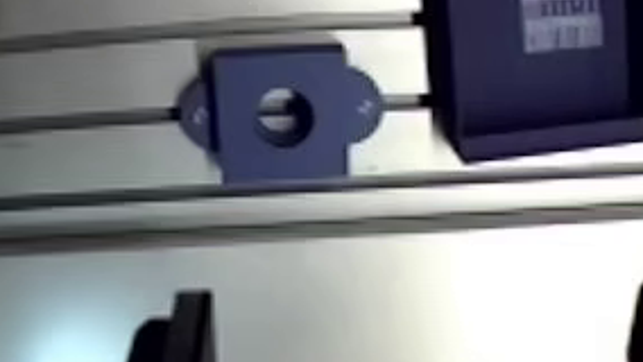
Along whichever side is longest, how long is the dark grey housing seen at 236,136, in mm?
122
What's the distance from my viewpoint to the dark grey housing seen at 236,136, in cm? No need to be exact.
49
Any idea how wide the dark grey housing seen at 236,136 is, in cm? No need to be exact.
8
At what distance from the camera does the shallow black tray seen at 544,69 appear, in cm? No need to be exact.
50
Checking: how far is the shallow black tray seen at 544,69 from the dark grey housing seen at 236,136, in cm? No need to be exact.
19
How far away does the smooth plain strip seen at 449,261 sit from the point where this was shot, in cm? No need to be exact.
54
